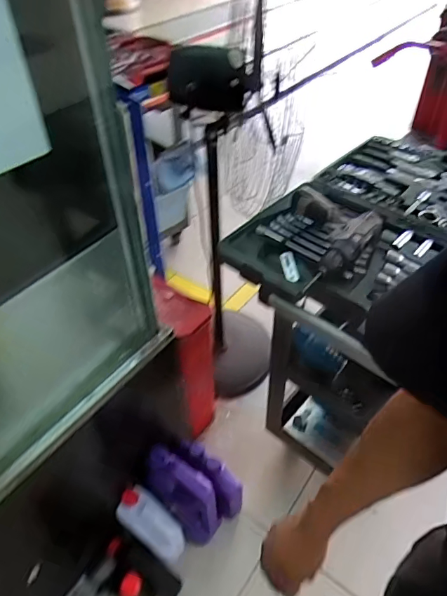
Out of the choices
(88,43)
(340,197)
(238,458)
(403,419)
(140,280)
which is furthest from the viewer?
(238,458)

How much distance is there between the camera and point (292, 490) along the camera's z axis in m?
1.353

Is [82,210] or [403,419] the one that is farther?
[82,210]

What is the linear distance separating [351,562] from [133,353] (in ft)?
2.648

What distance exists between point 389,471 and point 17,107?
61.3cm

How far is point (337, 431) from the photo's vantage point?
1.296m

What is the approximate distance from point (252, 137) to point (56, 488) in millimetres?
984

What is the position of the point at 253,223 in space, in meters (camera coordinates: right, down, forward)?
(0.064, -0.158, 0.943)

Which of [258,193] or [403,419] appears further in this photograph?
[258,193]

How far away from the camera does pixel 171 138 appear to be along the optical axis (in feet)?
5.788

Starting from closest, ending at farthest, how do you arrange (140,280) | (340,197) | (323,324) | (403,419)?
(403,419), (323,324), (140,280), (340,197)

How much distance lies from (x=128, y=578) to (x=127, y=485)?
20.4cm

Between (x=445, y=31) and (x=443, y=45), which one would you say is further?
(x=445, y=31)

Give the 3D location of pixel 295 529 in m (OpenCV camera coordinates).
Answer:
(0.085, 0.269, 0.533)

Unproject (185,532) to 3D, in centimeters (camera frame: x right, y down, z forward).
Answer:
(-10.0, 62.9, 124.1)

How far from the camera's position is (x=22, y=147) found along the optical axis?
0.614 meters

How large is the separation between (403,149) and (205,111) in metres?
0.546

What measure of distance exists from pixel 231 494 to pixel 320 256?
720mm

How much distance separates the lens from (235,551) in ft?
4.071

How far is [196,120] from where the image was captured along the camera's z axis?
1.090 meters

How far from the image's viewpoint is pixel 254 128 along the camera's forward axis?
40.32 inches

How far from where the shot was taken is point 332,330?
81.0 cm

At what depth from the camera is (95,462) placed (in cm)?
117.1
